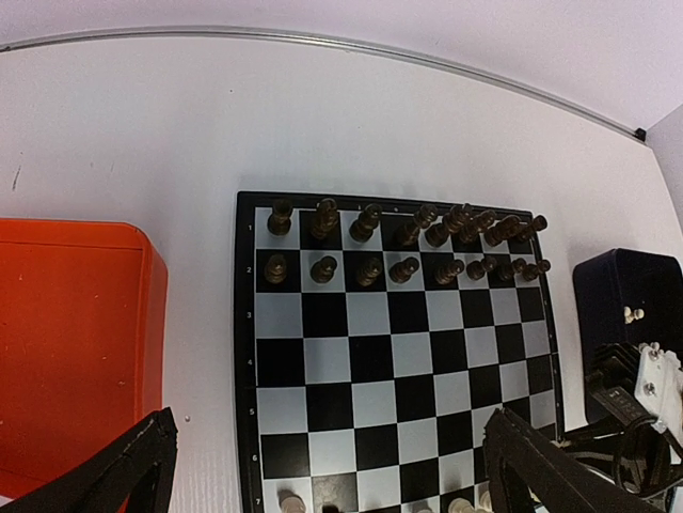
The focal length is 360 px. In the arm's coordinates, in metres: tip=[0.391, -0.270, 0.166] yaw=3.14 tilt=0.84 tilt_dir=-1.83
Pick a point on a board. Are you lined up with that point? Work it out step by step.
Board: at (368, 389)
Where the gripper would land if lowered vertically: (272, 405)
Gap right in the image ≈ 0.065 m
Gap up in the image ≈ 0.011 m
Image right, in the arm's axes = (cos(yaw), sin(yaw)) = (cos(3.14), sin(3.14)) = (-1.000, 0.002)
Image up, in the arm's axes = (-sin(yaw), cos(yaw)) = (-0.002, -1.000)
Move = gap right × image right + gap up × image up = 0.065 × (-1.000, 0.002) + 0.011 × (-0.002, -1.000) = (-0.065, -0.011) m
Goal = tip + move = (0.391, -0.270) + (-0.065, -0.011) = (0.326, -0.281) m
Length of the move = √((-0.065)² + (-0.011)²) = 0.066 m
Lined up (within 0.02 m)? 0.066 ≥ 0.02, so no
